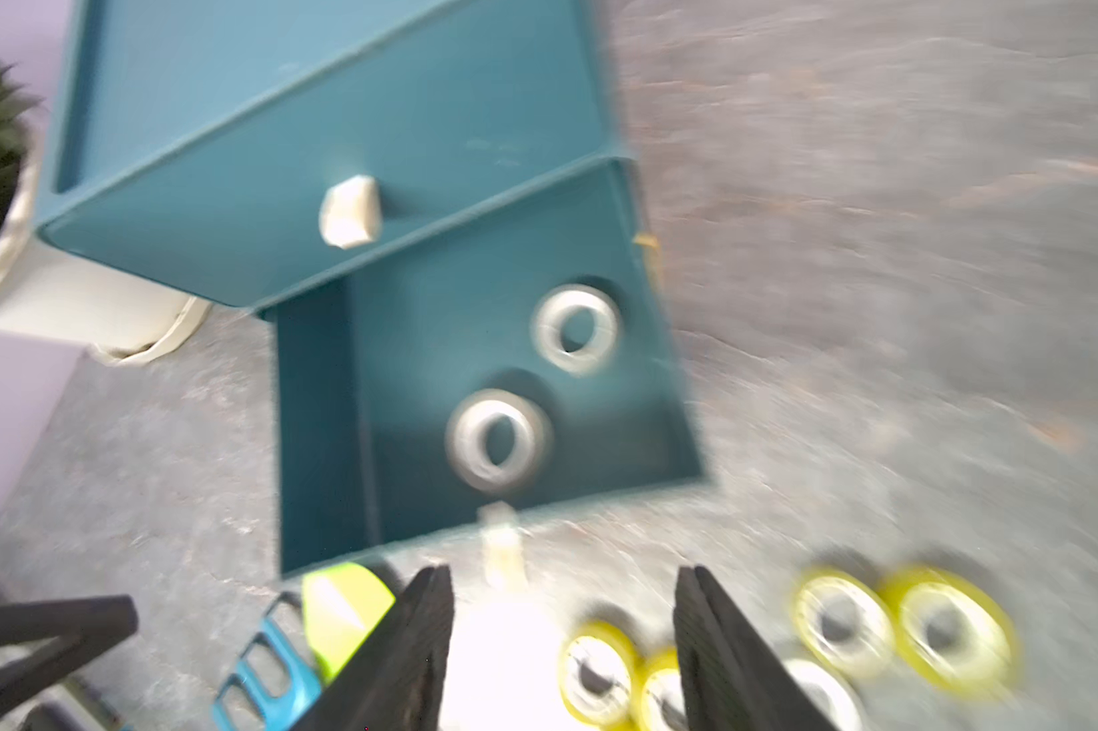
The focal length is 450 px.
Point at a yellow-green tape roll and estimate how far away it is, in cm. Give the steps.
Position in the image: (958, 642)
Edge pixels: (913, 668), (987, 595)
Size in the image = sqrt((987 - 913)^2 + (668 - 595)^2) = 104 px
Actual size ≈ 4.9 cm
Distance = focal length * actual size / size in the image = 450 * 4.9 / 104 = 21.2 cm
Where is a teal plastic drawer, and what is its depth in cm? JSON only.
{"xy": [410, 333], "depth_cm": 26.3}
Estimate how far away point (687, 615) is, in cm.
8.8
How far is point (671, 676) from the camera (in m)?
0.248
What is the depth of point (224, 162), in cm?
13.6
